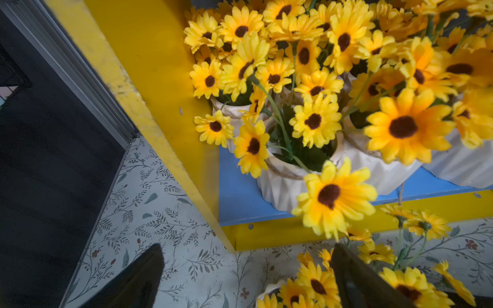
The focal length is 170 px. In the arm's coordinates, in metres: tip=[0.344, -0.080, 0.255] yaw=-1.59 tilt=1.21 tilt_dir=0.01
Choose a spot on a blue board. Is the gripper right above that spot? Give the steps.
Blue board: pixel (244, 208)
Going straight down, the gripper lands at: (260, 296)
Gap right in the picture ≈ -0.011 m
Gap up in the picture ≈ 0.071 m
Picture right, in the arm's axes = (cos(yaw), sin(yaw)) = (cos(-1.59), sin(-1.59)) = (-0.019, -1.000)
Picture up, in the arm's axes = (-sin(yaw), cos(yaw)) = (1.000, -0.019)
Move = gap right × picture right + gap up × picture up = -0.011 × (-0.019, -1.000) + 0.071 × (1.000, -0.019) = (0.071, 0.010) m
Target = tip + move = (0.344, -0.080) + (0.071, 0.010) = (0.415, -0.070) m
Length of the move = √(0.071² + 0.010²) = 0.072 m
Lined up (within 0.02 m)? 0.072 ≥ 0.02, so no
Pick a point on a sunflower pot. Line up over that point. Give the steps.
Sunflower pot: pixel (389, 174)
Going straight down, the gripper lands at: (260, 296)
Gap right in the picture ≈ 0.136 m
Gap up in the picture ≈ 0.072 m
Picture right, in the arm's axes = (cos(yaw), sin(yaw)) = (cos(-1.59), sin(-1.59)) = (-0.019, -1.000)
Picture up, in the arm's axes = (-sin(yaw), cos(yaw)) = (1.000, -0.019)
Move = gap right × picture right + gap up × picture up = 0.136 × (-0.019, -1.000) + 0.072 × (1.000, -0.019) = (0.069, -0.137) m
Target = tip + move = (0.344, -0.080) + (0.069, -0.137) = (0.413, -0.217) m
Length of the move = √(0.069² + (-0.137)²) = 0.153 m
Lined up already (within 0.02 m)? 0.153 ≥ 0.02, so no
